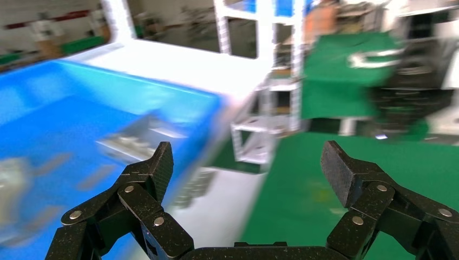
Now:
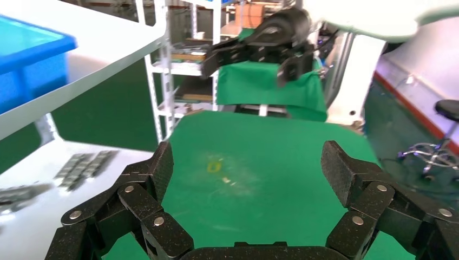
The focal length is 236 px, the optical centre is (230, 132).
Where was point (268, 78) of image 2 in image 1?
[354, 90]
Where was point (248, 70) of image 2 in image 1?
[332, 82]
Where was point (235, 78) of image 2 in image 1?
[319, 91]
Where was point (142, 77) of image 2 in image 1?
hidden
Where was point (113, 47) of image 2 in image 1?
[228, 84]
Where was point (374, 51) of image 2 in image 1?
out of view
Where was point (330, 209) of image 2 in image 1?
out of view
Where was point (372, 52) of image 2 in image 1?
out of view
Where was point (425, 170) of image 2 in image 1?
out of view
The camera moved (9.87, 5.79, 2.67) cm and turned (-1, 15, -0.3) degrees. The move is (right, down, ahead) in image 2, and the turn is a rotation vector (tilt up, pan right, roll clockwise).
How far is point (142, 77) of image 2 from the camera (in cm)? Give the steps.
In image 1: hidden, so can't triangulate
Depth by eye ≈ 290.2 cm
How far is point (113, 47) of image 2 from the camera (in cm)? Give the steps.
In image 1: (228, 84)
Lens distortion: small
Corrected for the turn = (228, 84) rotated by (1, -15, 0.3) degrees = (165, 78)
Disparity in x = 165 - 113 = 52 px
Pixels from centre = 165 - 230 = -65 px
Depth = (focal length × move right - pixels from centre × move ahead) / disparity = (236 × 9.87 - (-65) × 2.67) / 52 = (2329.32 - (-173.55)) / 52 = 2502.87 / 52 = 48.1 cm
